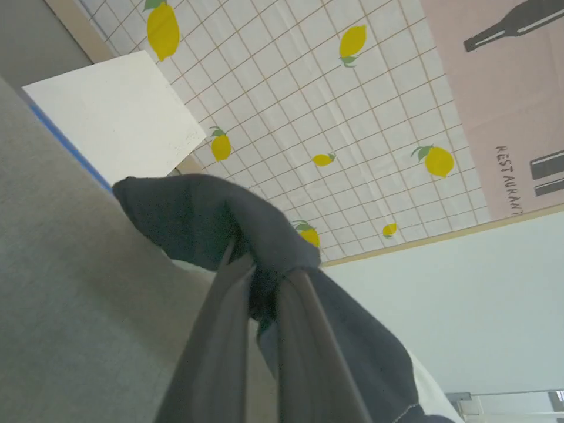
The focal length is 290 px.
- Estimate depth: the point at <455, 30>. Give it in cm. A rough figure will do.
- Depth: 48 centimetres.
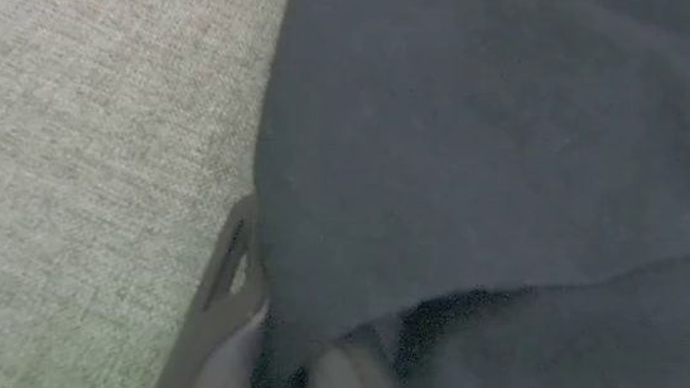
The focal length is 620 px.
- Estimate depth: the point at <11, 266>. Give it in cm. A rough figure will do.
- Depth: 11 centimetres.
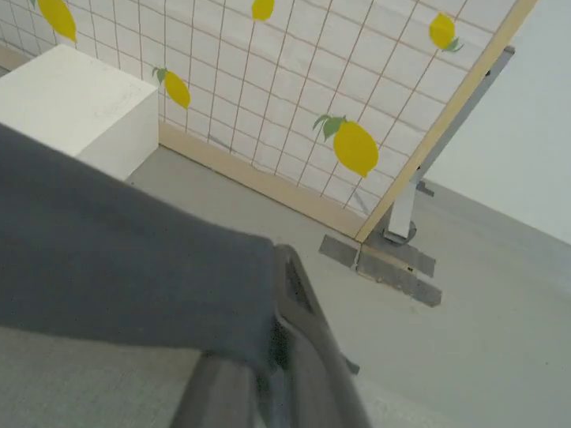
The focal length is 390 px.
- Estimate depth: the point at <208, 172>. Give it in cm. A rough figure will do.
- Depth: 82 centimetres.
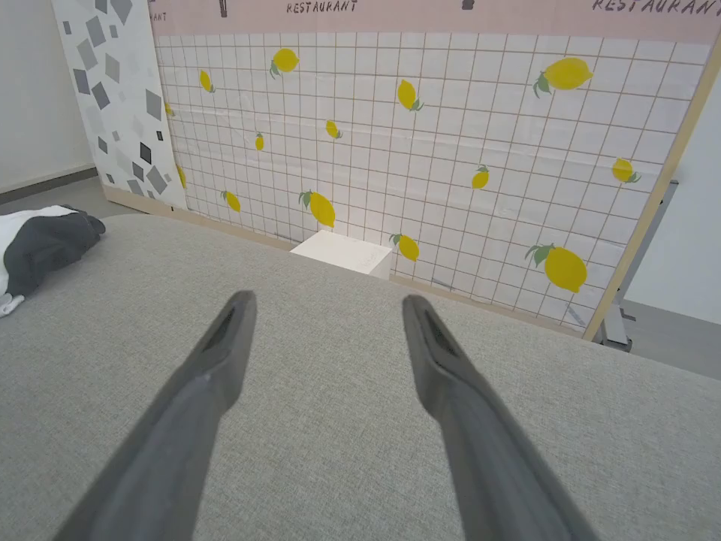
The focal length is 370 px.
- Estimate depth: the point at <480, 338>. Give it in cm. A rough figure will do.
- Depth: 36 centimetres.
